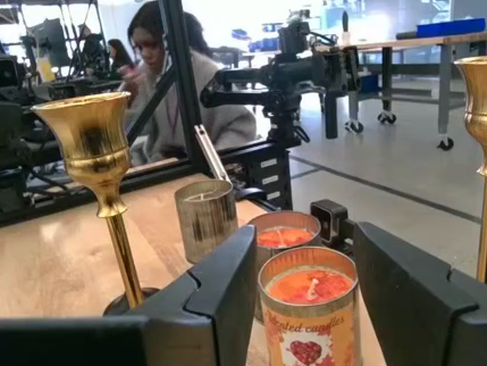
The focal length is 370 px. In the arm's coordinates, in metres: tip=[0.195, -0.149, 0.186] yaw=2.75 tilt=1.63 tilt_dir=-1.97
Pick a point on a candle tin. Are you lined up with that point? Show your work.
Candle tin: at (312, 331)
Going straight down, the gripper lands: below the image
Error right in the image ≈ 0.008 m
Error up in the image ≈ 0.112 m
Image right, in the arm's axes = (cos(yaw), sin(yaw)) = (cos(2.75), sin(2.75)) = (-0.924, 0.382)
Image up, in the arm's axes = (-sin(yaw), cos(yaw)) = (-0.382, -0.924)
Move = error right × image right + error up × image up = 0.008 × (-0.924, 0.382) + 0.112 × (-0.382, -0.924) = (-0.050, -0.100) m
New position = tip + move = (0.195, -0.149) + (-0.050, -0.100) = (0.145, -0.249) m
Length of the move = √((-0.050)² + (-0.100)²) = 0.112 m
Lined up (within 0.02 m)? 0.112 ≥ 0.02, so no
